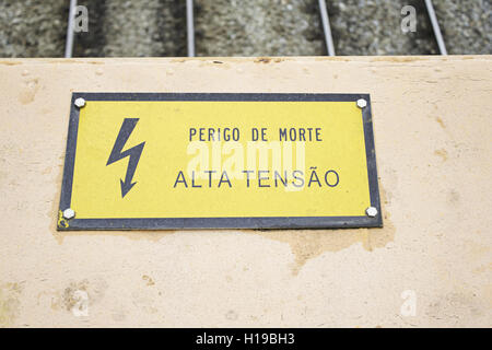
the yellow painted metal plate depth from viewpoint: 75.4 cm.
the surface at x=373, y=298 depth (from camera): 72.3 cm.
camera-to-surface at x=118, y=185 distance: 74.0 cm.
